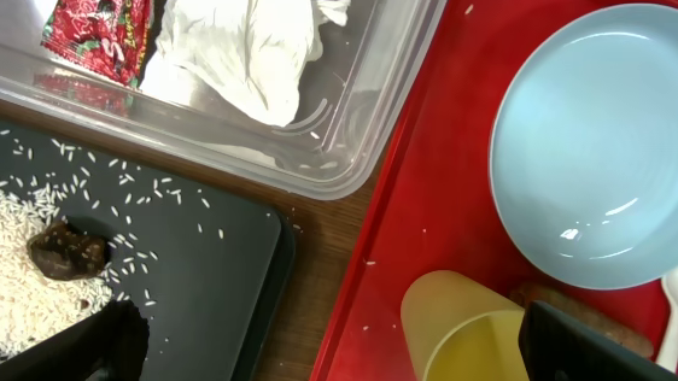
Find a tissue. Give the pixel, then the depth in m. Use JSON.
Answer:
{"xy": [243, 37], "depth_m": 0.217}

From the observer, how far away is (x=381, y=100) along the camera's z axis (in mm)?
158

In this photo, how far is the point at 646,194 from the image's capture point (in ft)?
0.907

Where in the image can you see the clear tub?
[368,122]

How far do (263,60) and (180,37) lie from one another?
48mm

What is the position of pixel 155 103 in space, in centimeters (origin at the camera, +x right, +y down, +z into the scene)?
(-11.3, -5.4, 23.6)

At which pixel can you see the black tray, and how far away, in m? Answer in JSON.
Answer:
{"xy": [199, 291], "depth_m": 0.261}

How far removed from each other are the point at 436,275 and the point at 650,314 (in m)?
0.175

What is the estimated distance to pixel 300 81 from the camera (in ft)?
0.795

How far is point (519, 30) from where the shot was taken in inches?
9.99

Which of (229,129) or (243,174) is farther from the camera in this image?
(229,129)

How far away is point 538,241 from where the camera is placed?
0.274 m

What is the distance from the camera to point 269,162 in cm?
24.3

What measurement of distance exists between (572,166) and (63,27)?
33.2cm

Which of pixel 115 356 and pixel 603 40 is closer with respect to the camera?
pixel 115 356

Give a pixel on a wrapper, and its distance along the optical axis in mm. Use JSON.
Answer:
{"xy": [99, 13], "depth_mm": 216}

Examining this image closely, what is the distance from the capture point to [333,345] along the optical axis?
27.7cm

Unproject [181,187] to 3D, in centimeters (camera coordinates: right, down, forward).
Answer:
(-10.1, -0.2, 24.9)

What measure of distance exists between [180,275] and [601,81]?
0.309 m

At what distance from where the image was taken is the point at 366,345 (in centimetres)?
27.9

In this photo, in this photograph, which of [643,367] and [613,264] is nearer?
[643,367]
